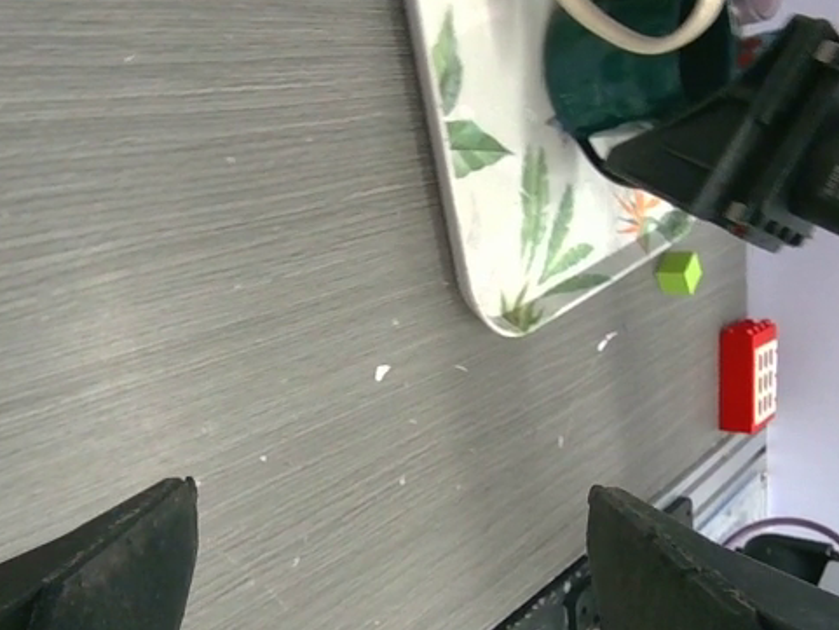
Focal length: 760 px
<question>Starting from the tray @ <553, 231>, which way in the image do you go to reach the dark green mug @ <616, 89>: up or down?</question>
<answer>up</answer>
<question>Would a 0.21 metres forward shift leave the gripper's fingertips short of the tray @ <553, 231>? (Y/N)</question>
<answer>Y</answer>
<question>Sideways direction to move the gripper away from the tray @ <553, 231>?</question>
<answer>left</answer>
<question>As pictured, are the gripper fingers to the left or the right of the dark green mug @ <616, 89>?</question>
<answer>left</answer>
